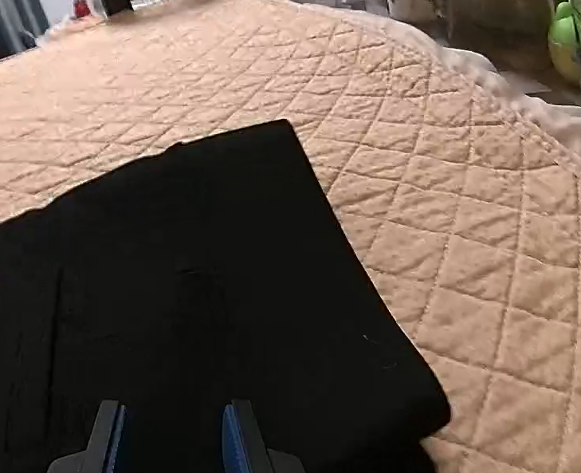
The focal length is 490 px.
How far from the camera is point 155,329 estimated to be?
0.149 metres

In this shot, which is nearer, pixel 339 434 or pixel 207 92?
pixel 339 434

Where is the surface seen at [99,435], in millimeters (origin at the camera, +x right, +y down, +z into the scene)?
(-39, 42, 91)

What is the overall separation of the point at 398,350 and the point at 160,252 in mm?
93

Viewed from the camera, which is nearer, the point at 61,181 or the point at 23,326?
the point at 23,326

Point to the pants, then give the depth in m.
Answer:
(17,333), 0.153 m

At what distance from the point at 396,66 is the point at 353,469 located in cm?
27.0

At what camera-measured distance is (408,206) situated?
0.217 m

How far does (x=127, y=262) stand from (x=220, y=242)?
36mm

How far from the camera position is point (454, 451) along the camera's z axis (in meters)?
0.128

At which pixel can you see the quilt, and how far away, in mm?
[535,317], 163 mm

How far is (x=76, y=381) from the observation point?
136mm

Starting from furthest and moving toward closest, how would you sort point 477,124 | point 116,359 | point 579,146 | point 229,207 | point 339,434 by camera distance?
point 477,124, point 579,146, point 229,207, point 116,359, point 339,434

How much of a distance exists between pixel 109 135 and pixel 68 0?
4.146m

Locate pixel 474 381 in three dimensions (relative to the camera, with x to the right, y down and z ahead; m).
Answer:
(0.061, 0.044, 0.145)

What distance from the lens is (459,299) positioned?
17.3 cm

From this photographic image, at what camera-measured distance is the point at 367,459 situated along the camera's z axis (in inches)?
4.44

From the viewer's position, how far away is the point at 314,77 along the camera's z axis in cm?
33.9

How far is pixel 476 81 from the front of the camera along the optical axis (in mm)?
270
